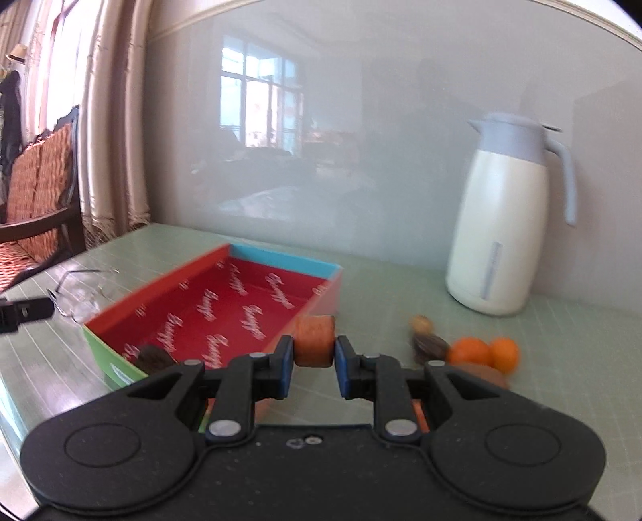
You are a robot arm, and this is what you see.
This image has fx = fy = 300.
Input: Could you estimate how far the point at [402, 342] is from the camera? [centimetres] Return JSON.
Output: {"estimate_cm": 30.9}
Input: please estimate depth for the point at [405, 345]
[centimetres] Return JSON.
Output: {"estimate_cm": 30.4}
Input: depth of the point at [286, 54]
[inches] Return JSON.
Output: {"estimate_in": 17.7}
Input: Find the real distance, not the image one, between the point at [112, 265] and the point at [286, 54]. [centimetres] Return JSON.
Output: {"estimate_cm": 50.0}
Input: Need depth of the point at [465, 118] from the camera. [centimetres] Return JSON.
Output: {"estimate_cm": 38.0}
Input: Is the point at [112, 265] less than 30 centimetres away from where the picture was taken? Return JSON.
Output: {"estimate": false}
